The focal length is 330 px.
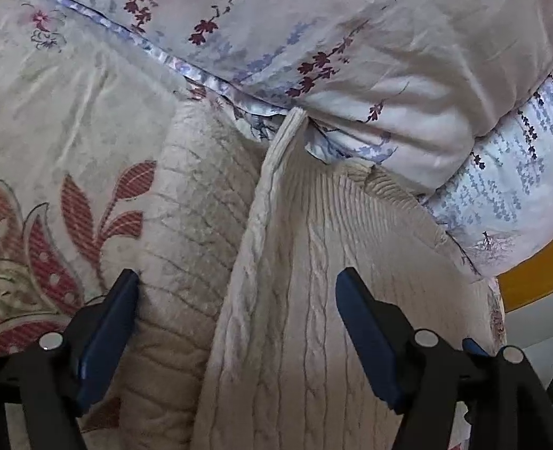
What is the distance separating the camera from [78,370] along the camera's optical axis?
0.064 metres

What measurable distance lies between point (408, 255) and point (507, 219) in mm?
240

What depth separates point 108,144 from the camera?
13.2cm

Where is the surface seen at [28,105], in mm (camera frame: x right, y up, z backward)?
(-108, 50, -106)

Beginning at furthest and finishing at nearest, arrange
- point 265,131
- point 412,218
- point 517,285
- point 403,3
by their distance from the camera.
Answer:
point 517,285 > point 412,218 > point 265,131 > point 403,3

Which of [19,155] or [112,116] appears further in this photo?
[112,116]

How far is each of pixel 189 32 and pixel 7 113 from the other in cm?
10.0

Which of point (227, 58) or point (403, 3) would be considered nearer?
point (403, 3)

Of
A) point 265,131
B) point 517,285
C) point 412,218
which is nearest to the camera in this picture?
point 265,131

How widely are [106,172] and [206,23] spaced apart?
0.090 m

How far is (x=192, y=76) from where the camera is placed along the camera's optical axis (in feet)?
0.612

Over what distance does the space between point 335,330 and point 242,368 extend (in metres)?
0.072

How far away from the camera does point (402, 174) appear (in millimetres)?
257

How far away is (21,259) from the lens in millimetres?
89

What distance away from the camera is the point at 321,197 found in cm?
22.0

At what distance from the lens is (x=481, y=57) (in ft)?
0.575

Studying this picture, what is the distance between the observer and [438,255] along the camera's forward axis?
36.0 centimetres

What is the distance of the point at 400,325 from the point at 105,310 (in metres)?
0.086

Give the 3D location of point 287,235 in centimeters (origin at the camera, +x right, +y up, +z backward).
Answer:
(0.6, -0.6, -17.6)

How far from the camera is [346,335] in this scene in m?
0.182

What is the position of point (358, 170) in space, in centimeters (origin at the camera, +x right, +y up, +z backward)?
(6.4, 4.2, -24.7)

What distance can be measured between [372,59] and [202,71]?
10.6cm

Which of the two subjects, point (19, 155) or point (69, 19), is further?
point (69, 19)
